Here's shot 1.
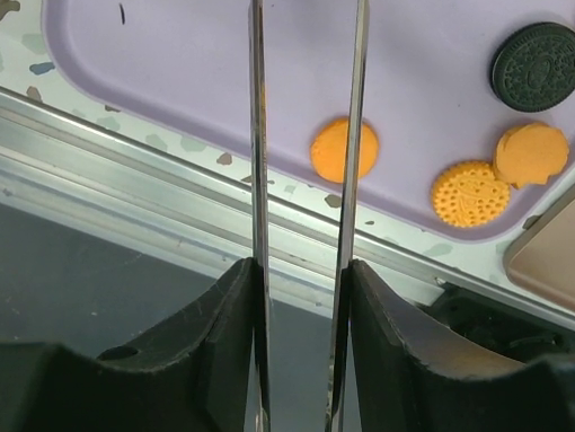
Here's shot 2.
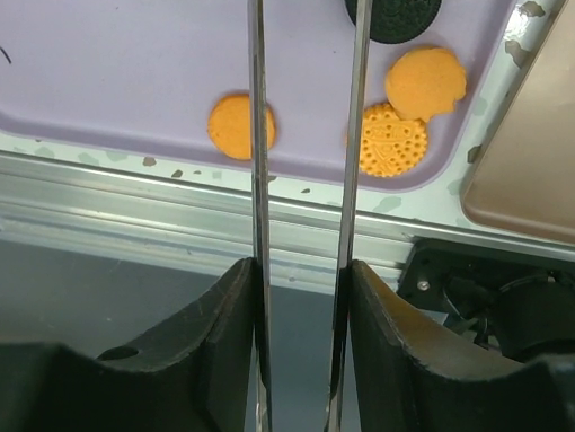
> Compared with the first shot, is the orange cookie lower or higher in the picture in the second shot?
Higher.
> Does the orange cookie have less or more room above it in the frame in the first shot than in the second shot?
More.
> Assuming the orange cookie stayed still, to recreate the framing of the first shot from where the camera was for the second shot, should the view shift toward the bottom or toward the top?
Toward the top.
